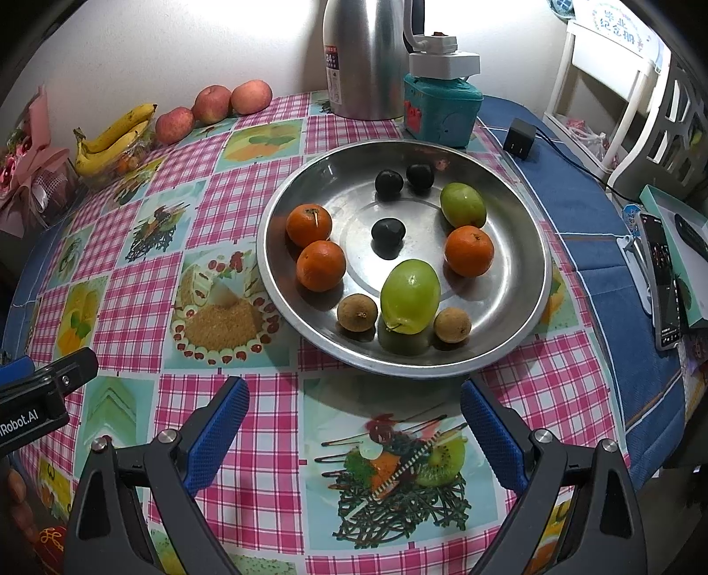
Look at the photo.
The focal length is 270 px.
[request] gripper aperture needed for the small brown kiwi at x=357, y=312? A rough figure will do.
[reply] Just about 26 mm.
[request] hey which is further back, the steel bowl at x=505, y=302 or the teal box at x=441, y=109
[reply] The teal box is the more distant one.
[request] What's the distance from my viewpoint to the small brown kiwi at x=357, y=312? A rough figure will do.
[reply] 172 mm or so.
